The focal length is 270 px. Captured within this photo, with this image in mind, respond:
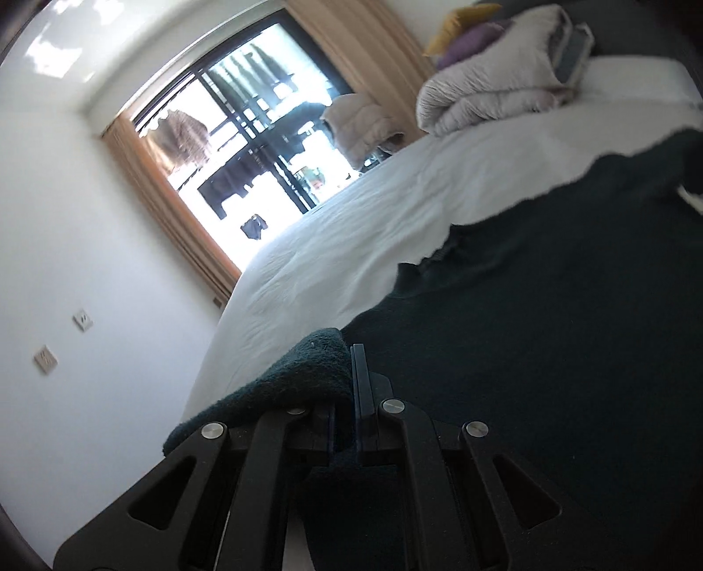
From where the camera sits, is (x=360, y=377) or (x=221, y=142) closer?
(x=360, y=377)

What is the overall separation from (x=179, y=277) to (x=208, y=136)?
1.72 meters

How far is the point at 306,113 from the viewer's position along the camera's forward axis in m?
2.51

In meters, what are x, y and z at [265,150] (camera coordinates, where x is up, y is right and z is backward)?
(1.309, -0.768, -2.301)

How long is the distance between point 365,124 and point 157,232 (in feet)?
6.46

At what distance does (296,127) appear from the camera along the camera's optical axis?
255.9cm

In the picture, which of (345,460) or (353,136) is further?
(353,136)

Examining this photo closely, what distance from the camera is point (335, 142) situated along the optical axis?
78.34 inches

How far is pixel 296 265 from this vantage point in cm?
71.3

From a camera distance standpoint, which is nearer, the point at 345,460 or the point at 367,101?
the point at 345,460

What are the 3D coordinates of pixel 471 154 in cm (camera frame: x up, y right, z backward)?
(36.7, 34.6, -63.2)

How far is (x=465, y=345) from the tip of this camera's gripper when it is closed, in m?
0.10

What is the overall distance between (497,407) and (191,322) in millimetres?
2121

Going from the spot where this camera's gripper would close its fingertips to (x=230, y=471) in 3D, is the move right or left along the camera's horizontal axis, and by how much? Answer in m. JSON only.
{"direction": "left", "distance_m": 0.033}

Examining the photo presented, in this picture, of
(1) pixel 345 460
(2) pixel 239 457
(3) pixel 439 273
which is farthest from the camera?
(3) pixel 439 273

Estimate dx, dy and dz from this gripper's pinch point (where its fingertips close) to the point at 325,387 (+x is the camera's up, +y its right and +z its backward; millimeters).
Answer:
(1, -7, 42)

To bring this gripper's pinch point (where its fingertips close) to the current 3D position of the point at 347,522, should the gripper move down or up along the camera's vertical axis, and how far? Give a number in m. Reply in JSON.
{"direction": "down", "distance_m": 0.094}

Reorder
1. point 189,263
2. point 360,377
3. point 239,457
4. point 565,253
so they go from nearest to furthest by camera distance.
point 239,457 → point 360,377 → point 565,253 → point 189,263

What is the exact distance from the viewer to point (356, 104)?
6.183 feet

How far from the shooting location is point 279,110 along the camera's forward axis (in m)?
2.43

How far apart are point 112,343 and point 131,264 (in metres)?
0.68

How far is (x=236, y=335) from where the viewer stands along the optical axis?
0.56m

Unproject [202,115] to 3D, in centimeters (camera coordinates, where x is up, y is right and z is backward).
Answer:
(195.7, -162.6, -234.9)

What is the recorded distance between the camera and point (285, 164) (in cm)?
255.8

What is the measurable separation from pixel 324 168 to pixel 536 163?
271.4 centimetres

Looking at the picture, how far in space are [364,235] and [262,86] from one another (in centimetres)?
280.0

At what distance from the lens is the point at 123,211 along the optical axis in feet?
5.07
